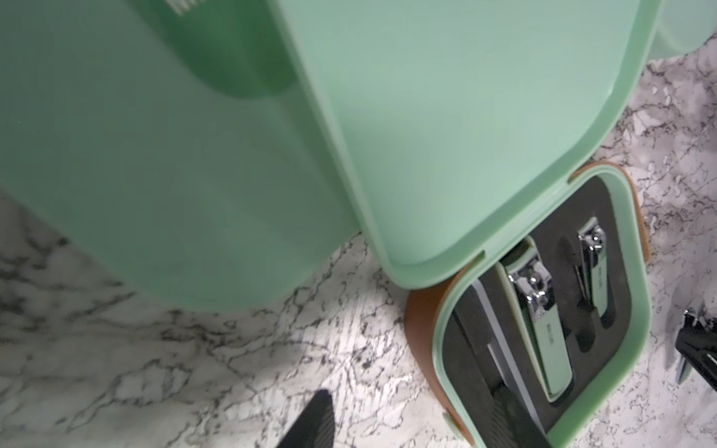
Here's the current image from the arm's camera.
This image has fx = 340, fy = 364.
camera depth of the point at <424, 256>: 0.087 m
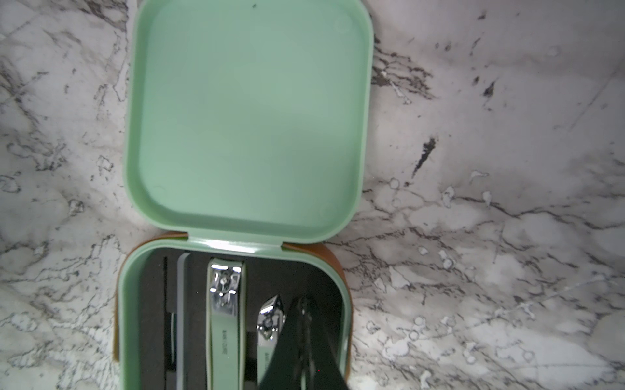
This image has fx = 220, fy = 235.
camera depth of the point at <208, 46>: 0.094 m
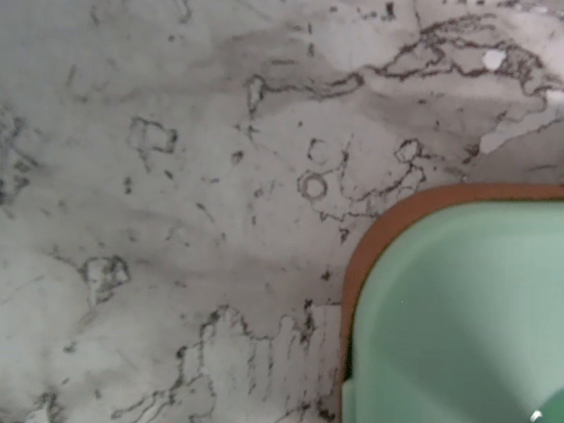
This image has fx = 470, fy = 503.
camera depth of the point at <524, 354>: 0.073 m
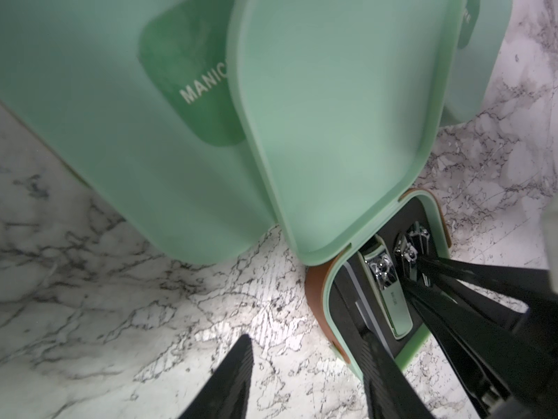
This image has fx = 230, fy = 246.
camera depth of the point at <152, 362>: 0.109 m
